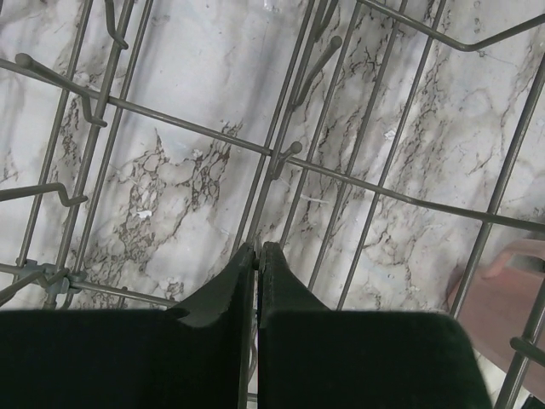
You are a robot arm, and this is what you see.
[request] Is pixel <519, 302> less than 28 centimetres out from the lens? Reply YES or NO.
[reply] YES.
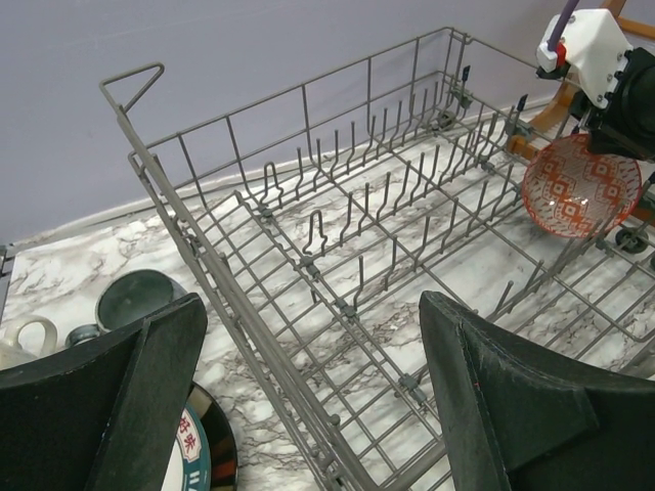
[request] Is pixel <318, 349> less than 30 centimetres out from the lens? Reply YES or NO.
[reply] NO.
